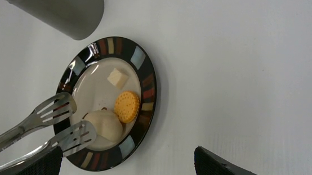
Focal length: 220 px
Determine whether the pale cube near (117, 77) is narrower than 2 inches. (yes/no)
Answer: yes
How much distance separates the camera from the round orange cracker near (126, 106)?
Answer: ~32.9 centimetres
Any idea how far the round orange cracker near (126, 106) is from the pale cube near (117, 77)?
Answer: ~5.2 centimetres
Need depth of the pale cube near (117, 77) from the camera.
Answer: ~34.9 centimetres
